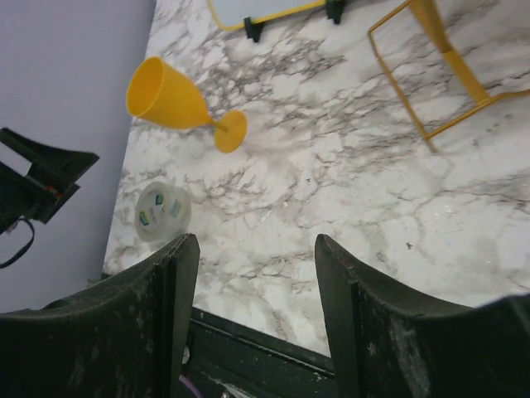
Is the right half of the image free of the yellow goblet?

Yes

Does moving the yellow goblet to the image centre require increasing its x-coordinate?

Yes

